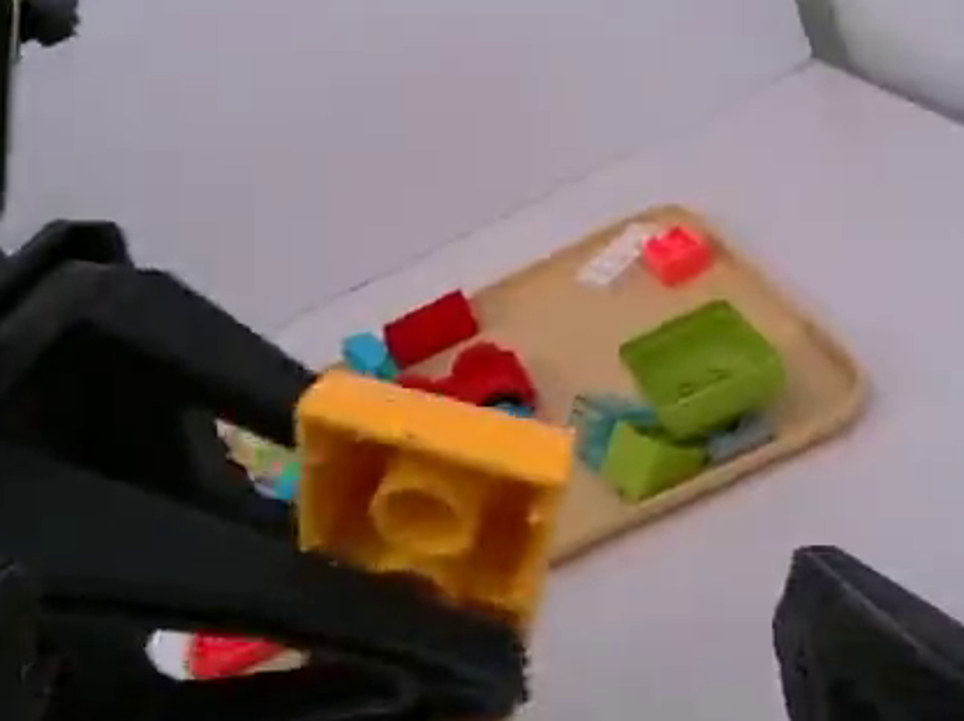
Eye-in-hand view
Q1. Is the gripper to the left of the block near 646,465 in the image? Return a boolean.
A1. true

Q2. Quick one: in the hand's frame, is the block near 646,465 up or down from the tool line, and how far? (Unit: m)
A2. 0.198 meters down

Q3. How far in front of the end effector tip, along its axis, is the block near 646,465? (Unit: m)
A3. 0.275 meters

